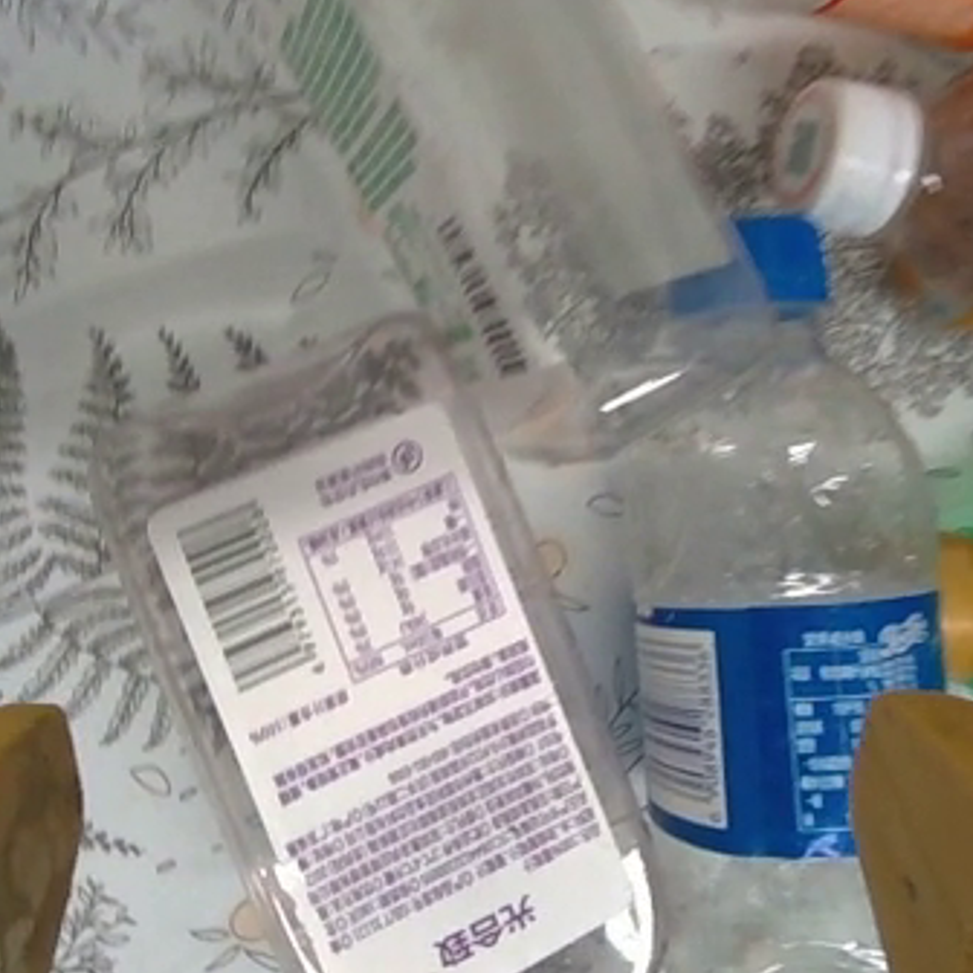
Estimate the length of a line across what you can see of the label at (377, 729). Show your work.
Actual size ≈ 5.1 cm
Endpoints: (248, 780), (543, 666)
Size in the image = √((543 − 248)² + (780 − 666)²) = 316 px
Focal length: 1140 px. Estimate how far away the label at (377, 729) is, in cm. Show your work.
Distance = focal length × actual size ÷ size in the image = 1140 × 5.1 ÷ 316 = 18.4 cm
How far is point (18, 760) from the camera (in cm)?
8.4
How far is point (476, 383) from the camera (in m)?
0.20
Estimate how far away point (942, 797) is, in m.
0.08
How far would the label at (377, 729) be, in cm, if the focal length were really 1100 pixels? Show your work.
Distance = focal length × actual size ÷ size in the image = 1100 × 5.1 ÷ 316 = 17.8 cm
